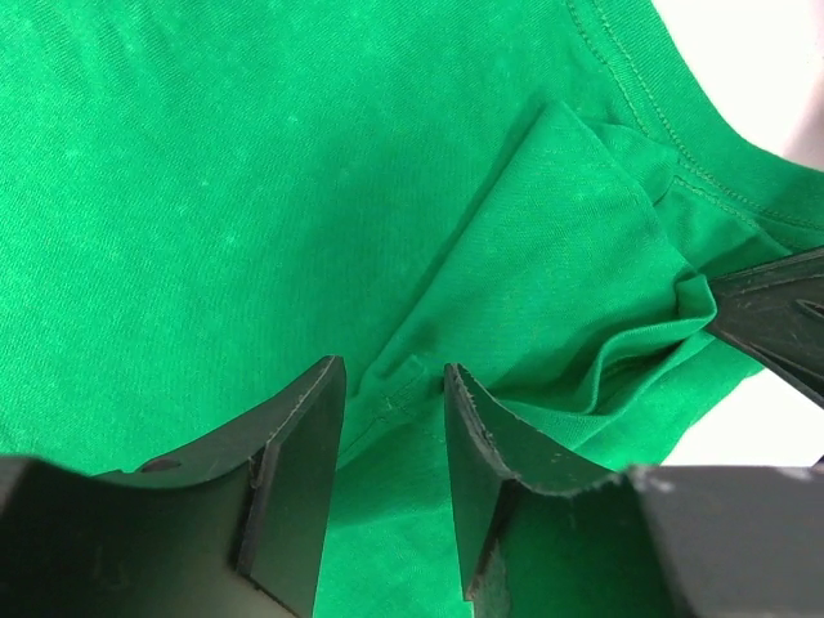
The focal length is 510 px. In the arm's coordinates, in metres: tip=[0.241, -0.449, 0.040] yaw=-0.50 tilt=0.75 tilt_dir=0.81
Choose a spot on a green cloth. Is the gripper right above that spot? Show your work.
Green cloth: pixel (252, 187)
Where the gripper would land: (384, 361)
Gap right in the image ≈ -0.039 m
Gap up in the image ≈ 0.054 m
Image right, in the arm's axes = (cos(yaw), sin(yaw)) = (cos(-0.50), sin(-0.50)) = (0.878, -0.479)
Image up, in the arm's axes = (-sin(yaw), cos(yaw)) = (0.479, 0.878)
Move = gap right · image right + gap up · image up = -0.039 · (0.878, -0.479) + 0.054 · (0.479, 0.878) = (-0.008, 0.066) m
New position = tip + move = (0.241, -0.449) + (-0.008, 0.066) = (0.233, -0.383) m
Length of the move = √((-0.008)² + 0.066²) = 0.066 m
Lined up (within 0.02 m)? 0.066 ≥ 0.02, so no
